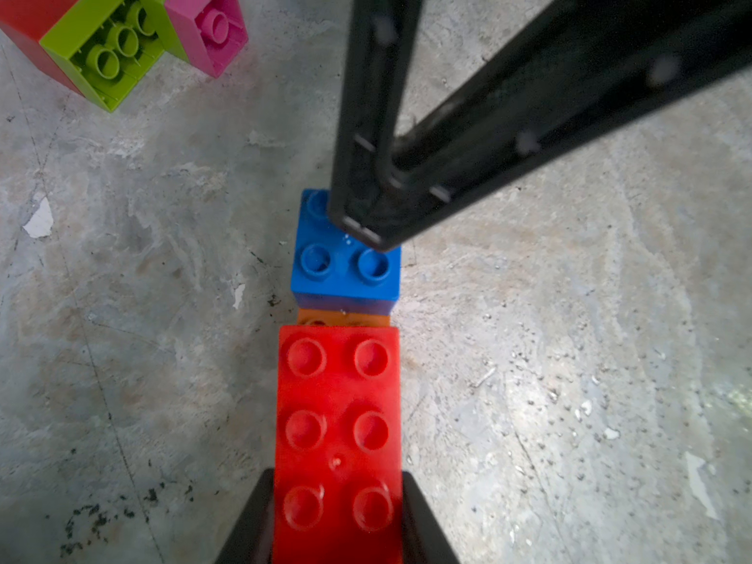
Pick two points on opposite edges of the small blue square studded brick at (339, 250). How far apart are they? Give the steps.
Real size: about 3.1 cm
Endpoints: (295, 247), (400, 256)
Apparent size = sqrt((400 - 295)^2 + (256 - 247)^2) = 105 px
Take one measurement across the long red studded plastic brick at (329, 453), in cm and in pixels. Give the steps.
Real size: about 3.1 cm
Endpoints: (276, 453), (400, 453)
Apparent size = 400 - 276 = 124 px
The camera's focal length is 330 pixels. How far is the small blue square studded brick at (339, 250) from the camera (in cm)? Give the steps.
Distance from the camera = focal length * real size / apparent size = 330 * 3.1 / 105 = 9.7 cm
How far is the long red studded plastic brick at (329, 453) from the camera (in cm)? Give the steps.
Distance from the camera = focal length * real size / apparent size = 330 * 3.1 / 124 = 8.2 cm
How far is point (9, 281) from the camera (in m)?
0.161
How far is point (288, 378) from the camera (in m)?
0.084
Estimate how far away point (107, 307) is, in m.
0.155
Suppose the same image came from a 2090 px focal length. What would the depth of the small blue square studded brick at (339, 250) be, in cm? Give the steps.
Distance from the camera = focal length * real size / apparent size = 2090 * 3.1 / 105 = 61.7 cm
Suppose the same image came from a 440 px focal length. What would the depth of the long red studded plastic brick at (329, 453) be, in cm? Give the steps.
Distance from the camera = focal length * real size / apparent size = 440 * 3.1 / 124 = 11.0 cm
